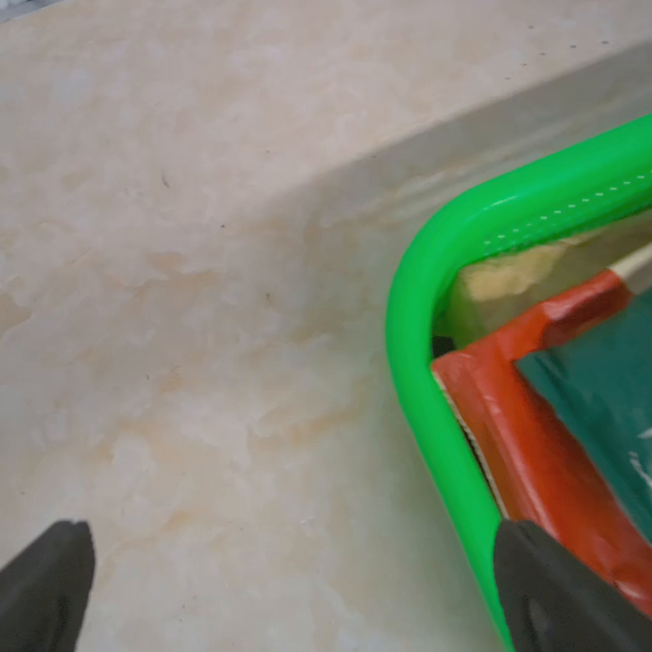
**Question:** Up or down, and how much, to bring the fingers in line with the bright green basket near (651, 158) in the wrist camera picture?
**Answer:** up: 4.8 centimeters

**Question:** Along the tool's pointing axis, how far past the tip is the bright green basket?
**Answer:** 12.8 centimeters

**Question:** Where is the bright green basket left-right relative to the gripper fingers, and how far?
**Answer:** right: 16.1 centimeters

